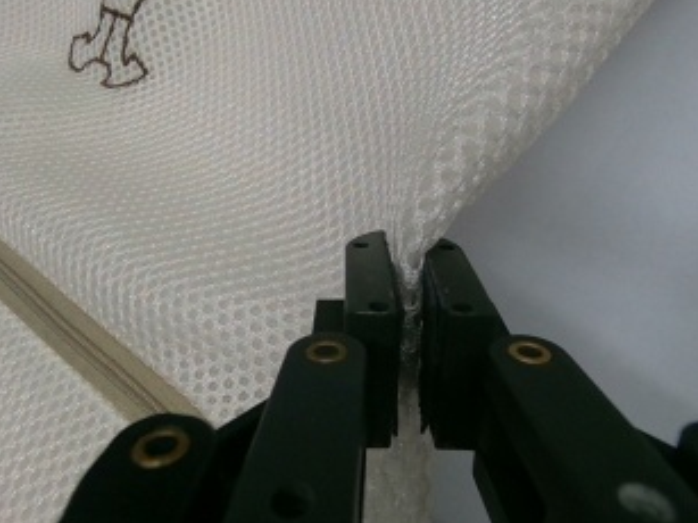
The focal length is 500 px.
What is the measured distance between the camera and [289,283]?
5.17 inches

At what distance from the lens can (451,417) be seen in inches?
3.10

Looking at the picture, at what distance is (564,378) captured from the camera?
0.064 meters

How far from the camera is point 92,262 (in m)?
0.161

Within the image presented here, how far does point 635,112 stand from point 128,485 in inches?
6.26

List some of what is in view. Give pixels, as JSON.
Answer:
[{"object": "mesh", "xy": [273, 155]}]

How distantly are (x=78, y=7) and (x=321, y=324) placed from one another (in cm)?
21.4

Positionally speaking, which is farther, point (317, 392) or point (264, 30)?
point (264, 30)

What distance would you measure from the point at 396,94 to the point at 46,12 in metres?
0.179

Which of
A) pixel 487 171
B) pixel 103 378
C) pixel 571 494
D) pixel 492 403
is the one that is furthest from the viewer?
pixel 103 378

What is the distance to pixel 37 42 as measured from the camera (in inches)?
8.52

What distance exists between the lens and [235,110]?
0.579ft

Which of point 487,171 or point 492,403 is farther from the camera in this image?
point 487,171

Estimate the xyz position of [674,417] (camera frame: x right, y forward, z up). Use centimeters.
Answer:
(7.5, 11.2, -3.6)

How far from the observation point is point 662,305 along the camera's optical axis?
4.82 inches

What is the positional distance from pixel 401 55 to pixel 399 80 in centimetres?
1.0

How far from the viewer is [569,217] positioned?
0.451 ft

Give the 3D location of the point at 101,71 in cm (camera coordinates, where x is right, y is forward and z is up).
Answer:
(-10.1, 20.1, 7.8)
